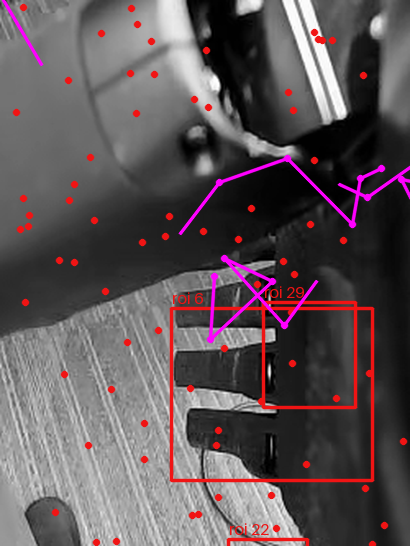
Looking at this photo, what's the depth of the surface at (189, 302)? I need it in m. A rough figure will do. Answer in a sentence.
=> The camera is 0.18 meters from the surface at (189, 302).
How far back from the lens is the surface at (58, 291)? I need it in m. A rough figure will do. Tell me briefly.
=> About 0.06 meters from the camera.
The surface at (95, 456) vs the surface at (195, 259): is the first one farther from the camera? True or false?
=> True
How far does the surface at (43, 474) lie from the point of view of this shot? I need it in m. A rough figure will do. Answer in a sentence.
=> I'd estimate 0.56 meters.
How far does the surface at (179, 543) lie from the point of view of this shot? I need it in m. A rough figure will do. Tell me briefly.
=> Around 0.55 meters.
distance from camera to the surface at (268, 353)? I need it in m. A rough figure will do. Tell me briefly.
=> Somewhere near 0.13 meters.
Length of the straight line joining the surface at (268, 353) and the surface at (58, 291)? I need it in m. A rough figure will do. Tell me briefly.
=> approx 0.08 meters
